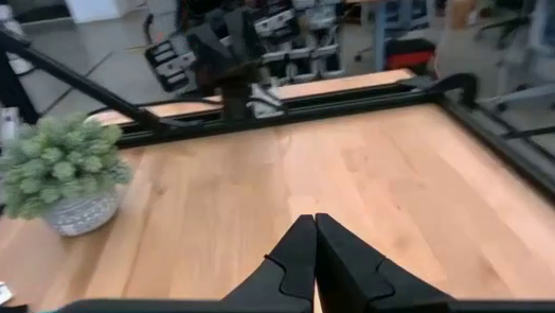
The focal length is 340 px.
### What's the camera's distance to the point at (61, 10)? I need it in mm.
4263 millimetres

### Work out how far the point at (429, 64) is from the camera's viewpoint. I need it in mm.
2509 millimetres

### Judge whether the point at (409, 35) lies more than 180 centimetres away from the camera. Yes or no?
yes

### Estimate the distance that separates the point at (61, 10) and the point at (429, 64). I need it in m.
4.292 metres

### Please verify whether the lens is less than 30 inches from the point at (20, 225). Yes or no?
yes

